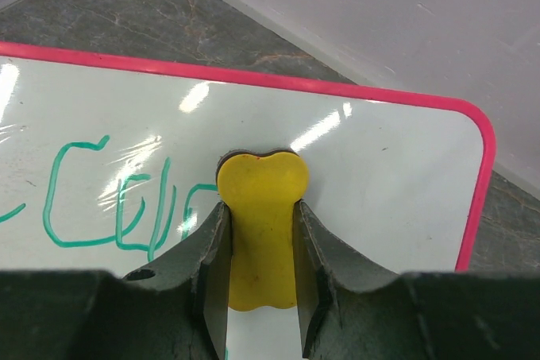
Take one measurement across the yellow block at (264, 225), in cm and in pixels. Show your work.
Physical span ~ 6.1 cm
Edges: (261, 155), (268, 305)
Span in the image = sqrt((268 - 261)**2 + (305 - 155)**2) = 150 px
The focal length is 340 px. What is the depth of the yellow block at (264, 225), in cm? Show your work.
Distance = focal length * physical span / span in the image = 340 * 6.1 / 150 = 13.8 cm
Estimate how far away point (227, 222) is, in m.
0.122
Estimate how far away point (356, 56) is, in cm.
42.9
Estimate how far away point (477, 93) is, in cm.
36.9
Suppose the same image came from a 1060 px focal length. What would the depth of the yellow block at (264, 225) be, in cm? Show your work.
Distance = focal length * physical span / span in the image = 1060 * 6.1 / 150 = 43.1 cm
